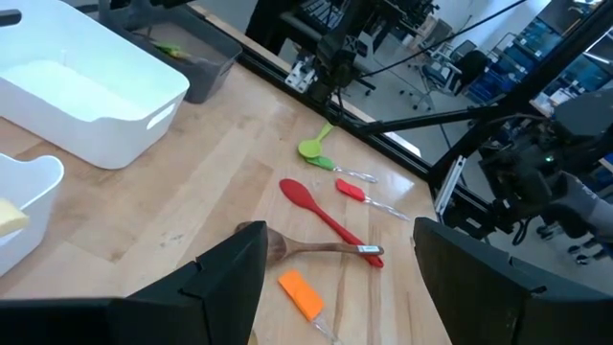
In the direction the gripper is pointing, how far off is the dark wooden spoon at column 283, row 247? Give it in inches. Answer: 8.8 inches
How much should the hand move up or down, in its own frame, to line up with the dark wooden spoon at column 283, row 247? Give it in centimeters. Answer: Down 15.3 centimeters
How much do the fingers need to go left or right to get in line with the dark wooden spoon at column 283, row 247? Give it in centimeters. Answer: Left 4.1 centimeters
